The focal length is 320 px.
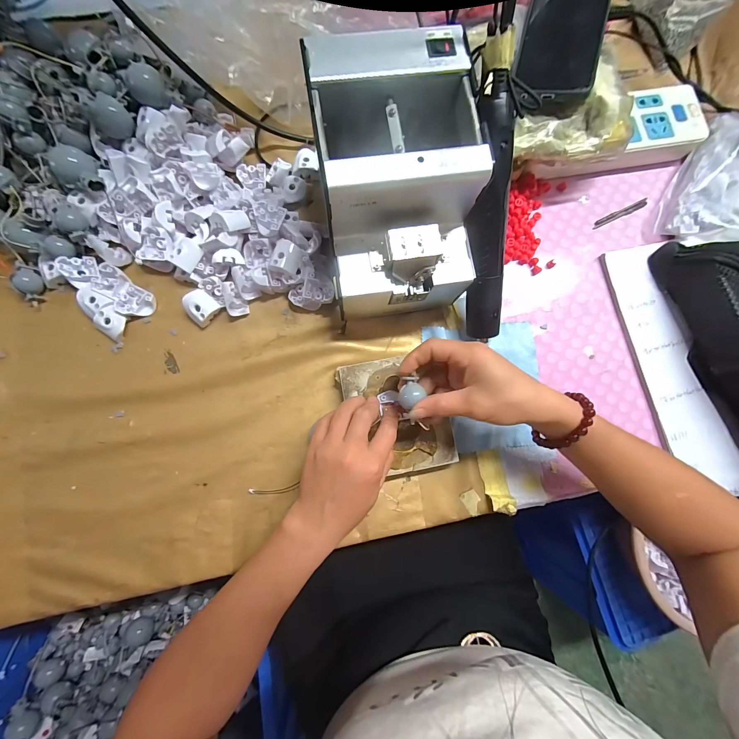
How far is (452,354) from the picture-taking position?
259mm

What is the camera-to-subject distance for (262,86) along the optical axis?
0.378 meters

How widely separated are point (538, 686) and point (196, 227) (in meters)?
0.475

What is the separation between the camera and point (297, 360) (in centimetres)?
34.7

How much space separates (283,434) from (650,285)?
47.4 centimetres

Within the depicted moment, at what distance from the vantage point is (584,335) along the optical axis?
378 mm

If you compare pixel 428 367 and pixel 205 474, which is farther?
pixel 205 474

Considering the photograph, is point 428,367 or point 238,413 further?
point 238,413

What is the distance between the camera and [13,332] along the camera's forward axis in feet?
1.130

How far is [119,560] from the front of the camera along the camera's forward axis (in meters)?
0.320

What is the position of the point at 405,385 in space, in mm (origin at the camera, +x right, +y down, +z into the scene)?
(32, 14, 284)

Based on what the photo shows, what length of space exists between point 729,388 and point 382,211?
41.9 cm

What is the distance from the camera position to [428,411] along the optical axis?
0.871 feet

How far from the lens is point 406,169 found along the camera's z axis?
22.9 cm

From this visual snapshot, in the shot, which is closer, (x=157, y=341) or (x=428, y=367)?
(x=428, y=367)

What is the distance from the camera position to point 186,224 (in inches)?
13.54

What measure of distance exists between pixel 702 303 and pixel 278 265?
46.9 centimetres

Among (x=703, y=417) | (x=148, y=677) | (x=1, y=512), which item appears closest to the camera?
(x=148, y=677)

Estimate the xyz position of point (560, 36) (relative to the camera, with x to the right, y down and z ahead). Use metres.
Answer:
(0.200, -0.348, 0.335)

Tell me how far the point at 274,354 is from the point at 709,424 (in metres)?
0.495

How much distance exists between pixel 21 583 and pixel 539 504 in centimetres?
52.7

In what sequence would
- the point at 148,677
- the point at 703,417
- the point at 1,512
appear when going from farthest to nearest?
the point at 703,417, the point at 1,512, the point at 148,677

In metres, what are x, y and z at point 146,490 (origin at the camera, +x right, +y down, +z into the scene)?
(-0.228, 0.124, 0.329)
